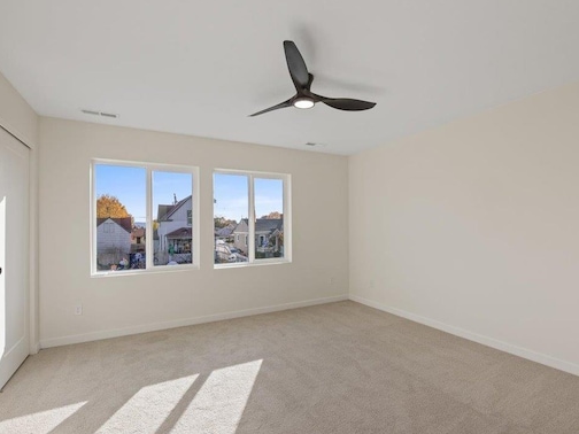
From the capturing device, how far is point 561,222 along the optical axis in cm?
297

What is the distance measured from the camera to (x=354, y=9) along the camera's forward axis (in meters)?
1.91

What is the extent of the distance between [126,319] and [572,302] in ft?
15.3

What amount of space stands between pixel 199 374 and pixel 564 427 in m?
2.74

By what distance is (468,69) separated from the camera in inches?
104

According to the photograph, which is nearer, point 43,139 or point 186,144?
point 43,139

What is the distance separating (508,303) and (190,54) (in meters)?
3.81

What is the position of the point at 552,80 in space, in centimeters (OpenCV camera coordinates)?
(231, -120, 286)

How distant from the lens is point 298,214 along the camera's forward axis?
5.20 metres

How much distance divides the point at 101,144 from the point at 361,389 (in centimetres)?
382

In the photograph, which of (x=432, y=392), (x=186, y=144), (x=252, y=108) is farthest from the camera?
(x=186, y=144)

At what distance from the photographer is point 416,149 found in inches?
175

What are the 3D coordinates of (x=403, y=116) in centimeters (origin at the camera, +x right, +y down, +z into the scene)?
(132, -116, 374)

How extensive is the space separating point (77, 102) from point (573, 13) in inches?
158

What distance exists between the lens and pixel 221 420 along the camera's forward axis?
7.20ft

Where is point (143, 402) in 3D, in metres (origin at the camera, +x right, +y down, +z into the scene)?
(-1.11, 1.41, 2.41)

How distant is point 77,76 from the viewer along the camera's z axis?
2.66m

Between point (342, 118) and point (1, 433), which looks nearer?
point (1, 433)

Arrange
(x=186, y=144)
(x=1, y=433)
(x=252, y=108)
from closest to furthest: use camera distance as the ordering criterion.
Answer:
(x=1, y=433) → (x=252, y=108) → (x=186, y=144)

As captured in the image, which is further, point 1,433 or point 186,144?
point 186,144

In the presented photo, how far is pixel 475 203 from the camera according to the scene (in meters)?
3.71

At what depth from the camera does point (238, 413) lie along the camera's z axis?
2.27 metres

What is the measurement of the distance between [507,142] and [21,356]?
210 inches
